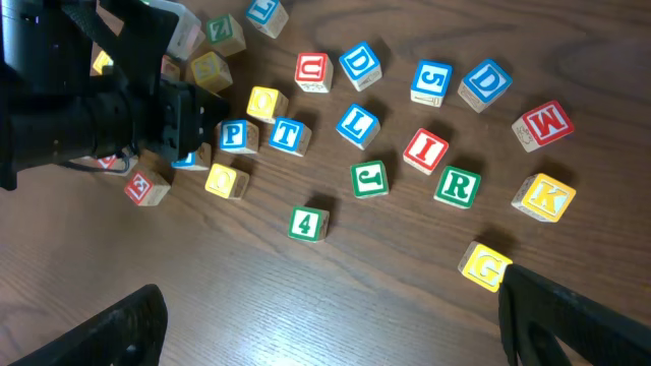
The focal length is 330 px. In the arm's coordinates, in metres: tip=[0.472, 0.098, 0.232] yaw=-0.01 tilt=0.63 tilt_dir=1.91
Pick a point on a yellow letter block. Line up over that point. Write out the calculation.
Yellow letter block: at (227, 182)
Where the gripper would land: (382, 253)
Offset right in the picture ≈ -0.154 m
Offset up in the picture ≈ 0.070 m
Picture right, in the arm's axes = (cos(yaw), sin(yaw)) = (cos(-0.01), sin(-0.01)) = (1.000, -0.010)
Picture up, in the arm's axes = (-sin(yaw), cos(yaw)) = (0.010, 1.000)
Move = offset right × picture right + offset up × picture up = -0.154 × (1.000, -0.010) + 0.070 × (0.010, 1.000) = (-0.153, 0.072) m
New position = tip + move = (0.472, 0.098) + (-0.153, 0.072) = (0.319, 0.170) m
Length of the move = √((-0.153)² + 0.072²) = 0.169 m
Lined up before the move (within 0.02 m)? 0.169 ≥ 0.02, so no
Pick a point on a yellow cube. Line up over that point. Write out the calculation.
Yellow cube: at (482, 264)
Where the gripper would land: (382, 253)
Offset right in the picture ≈ 0.084 m
Offset up in the picture ≈ -0.005 m
Picture right, in the arm's axes = (cos(yaw), sin(yaw)) = (cos(-0.01), sin(-0.01)) = (1.000, -0.010)
Picture up, in the arm's axes = (-sin(yaw), cos(yaw)) = (0.010, 1.000)
Move = offset right × picture right + offset up × picture up = 0.084 × (1.000, -0.010) + (-0.005) × (0.010, 1.000) = (0.084, -0.006) m
New position = tip + move = (0.472, 0.098) + (0.084, -0.006) = (0.556, 0.092) m
Length of the move = √(0.084² + (-0.006)²) = 0.084 m
Lined up before the move (within 0.02 m)? 0.084 ≥ 0.02, so no
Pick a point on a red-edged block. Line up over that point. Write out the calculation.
Red-edged block: at (425, 150)
Where the gripper would land: (382, 253)
Offset right in the picture ≈ 0.043 m
Offset up in the picture ≈ 0.092 m
Picture right, in the arm's axes = (cos(yaw), sin(yaw)) = (cos(-0.01), sin(-0.01)) = (1.000, -0.010)
Picture up, in the arm's axes = (-sin(yaw), cos(yaw)) = (0.010, 1.000)
Move = offset right × picture right + offset up × picture up = 0.043 × (1.000, -0.010) + 0.092 × (0.010, 1.000) = (0.044, 0.092) m
New position = tip + move = (0.472, 0.098) + (0.044, 0.092) = (0.516, 0.190) m
Length of the move = √(0.044² + 0.092²) = 0.102 m
Lined up before the move (within 0.02 m)? 0.102 ≥ 0.02, so no
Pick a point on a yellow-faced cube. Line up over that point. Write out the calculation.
Yellow-faced cube: at (268, 101)
Where the gripper would land: (382, 253)
Offset right in the picture ≈ -0.110 m
Offset up in the picture ≈ 0.153 m
Picture right, in the arm's axes = (cos(yaw), sin(yaw)) = (cos(-0.01), sin(-0.01)) = (1.000, -0.010)
Picture up, in the arm's axes = (-sin(yaw), cos(yaw)) = (0.010, 1.000)
Move = offset right × picture right + offset up × picture up = -0.110 × (1.000, -0.010) + 0.153 × (0.010, 1.000) = (-0.108, 0.154) m
New position = tip + move = (0.472, 0.098) + (-0.108, 0.154) = (0.364, 0.252) m
Length of the move = √((-0.108)² + 0.154²) = 0.188 m
Lined up before the move (within 0.02 m)? 0.188 ≥ 0.02, so no
